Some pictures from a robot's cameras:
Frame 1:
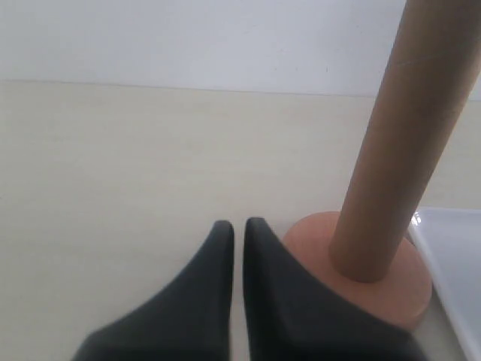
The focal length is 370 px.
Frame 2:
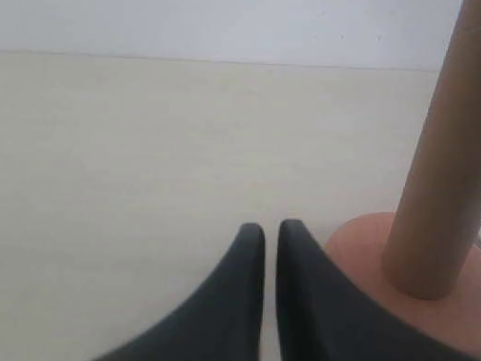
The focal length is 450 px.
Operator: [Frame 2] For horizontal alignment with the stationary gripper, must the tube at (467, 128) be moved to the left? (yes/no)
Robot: Yes
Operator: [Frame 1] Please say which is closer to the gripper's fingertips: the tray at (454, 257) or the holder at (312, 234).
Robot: The holder
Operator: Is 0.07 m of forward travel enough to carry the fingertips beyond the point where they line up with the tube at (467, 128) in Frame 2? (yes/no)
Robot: No
